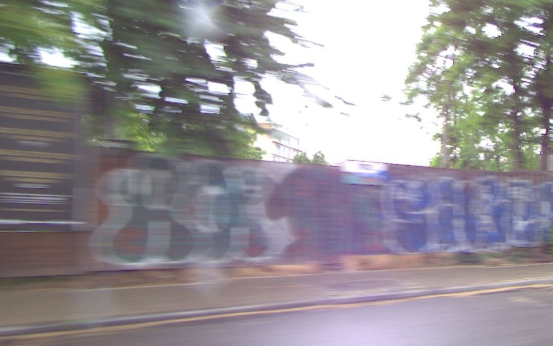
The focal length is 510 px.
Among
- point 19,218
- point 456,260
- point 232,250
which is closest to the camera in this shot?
point 19,218

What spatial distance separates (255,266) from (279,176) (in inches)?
72.1

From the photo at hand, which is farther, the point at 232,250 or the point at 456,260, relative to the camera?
the point at 456,260

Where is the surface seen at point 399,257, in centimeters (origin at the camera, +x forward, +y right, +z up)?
(1153, 288, -189)

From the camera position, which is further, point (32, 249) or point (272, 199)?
point (272, 199)

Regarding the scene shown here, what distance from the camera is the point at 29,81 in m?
9.10

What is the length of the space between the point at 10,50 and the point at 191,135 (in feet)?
9.84

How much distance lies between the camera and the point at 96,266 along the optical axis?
9.35 meters

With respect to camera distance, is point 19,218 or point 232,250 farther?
point 232,250

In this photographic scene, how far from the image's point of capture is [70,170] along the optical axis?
30.3ft

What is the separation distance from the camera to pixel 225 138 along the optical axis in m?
10.0

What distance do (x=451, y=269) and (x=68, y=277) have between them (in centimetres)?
677

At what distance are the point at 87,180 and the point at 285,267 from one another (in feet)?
12.3

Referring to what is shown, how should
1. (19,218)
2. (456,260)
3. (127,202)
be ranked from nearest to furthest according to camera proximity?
(19,218) → (127,202) → (456,260)

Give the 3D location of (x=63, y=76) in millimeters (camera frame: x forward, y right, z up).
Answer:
(7184, -2689, 1186)

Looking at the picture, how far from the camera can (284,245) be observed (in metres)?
10.6

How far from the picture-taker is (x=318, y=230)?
1095cm

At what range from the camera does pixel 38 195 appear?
9060 millimetres

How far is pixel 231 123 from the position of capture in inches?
369

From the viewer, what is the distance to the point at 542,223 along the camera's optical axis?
13.4 metres

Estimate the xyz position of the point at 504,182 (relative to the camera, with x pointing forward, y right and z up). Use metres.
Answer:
(12.97, 6.13, -0.22)

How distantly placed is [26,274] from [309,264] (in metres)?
4.87

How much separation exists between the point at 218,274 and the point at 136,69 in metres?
3.97
